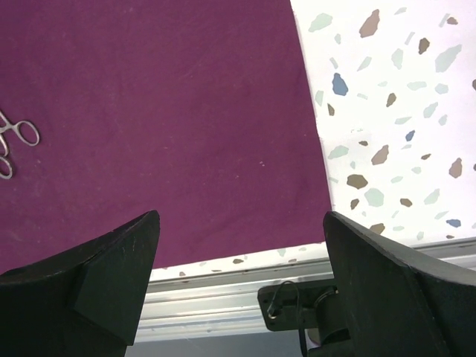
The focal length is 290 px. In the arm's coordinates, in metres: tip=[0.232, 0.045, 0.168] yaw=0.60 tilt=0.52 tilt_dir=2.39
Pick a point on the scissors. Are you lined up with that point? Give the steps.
Scissors: at (5, 126)
Where the gripper would land: (261, 143)
Gap right in the picture ≈ -0.282 m
Gap up in the picture ≈ 0.013 m
Picture right, in the arm's axes = (cos(yaw), sin(yaw)) = (cos(0.60), sin(0.60)) = (0.825, 0.565)
Picture up, in the arm's axes = (-sin(yaw), cos(yaw)) = (-0.565, 0.825)
Move = gap right × picture right + gap up × picture up = -0.282 × (0.825, 0.565) + 0.013 × (-0.565, 0.825) = (-0.240, -0.149) m
Target = tip + move = (0.232, 0.045) + (-0.240, -0.149) = (-0.008, -0.104) m
Length of the move = √((-0.240)² + (-0.149)²) = 0.282 m
Lined up (within 0.02 m)? 0.282 ≥ 0.02, so no
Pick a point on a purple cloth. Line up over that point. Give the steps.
Purple cloth: at (167, 107)
Where the gripper would land: (261, 143)
Gap right in the picture ≈ -0.095 m
Gap up in the picture ≈ 0.035 m
Picture right, in the arm's axes = (cos(yaw), sin(yaw)) = (cos(0.60), sin(0.60)) = (0.825, 0.565)
Picture up, in the arm's axes = (-sin(yaw), cos(yaw)) = (-0.565, 0.825)
Move = gap right × picture right + gap up × picture up = -0.095 × (0.825, 0.565) + 0.035 × (-0.565, 0.825) = (-0.098, -0.025) m
Target = tip + move = (0.232, 0.045) + (-0.098, -0.025) = (0.134, 0.020) m
Length of the move = √((-0.098)² + (-0.025)²) = 0.101 m
Lined up before moving (within 0.02 m)? 0.101 ≥ 0.02, so no
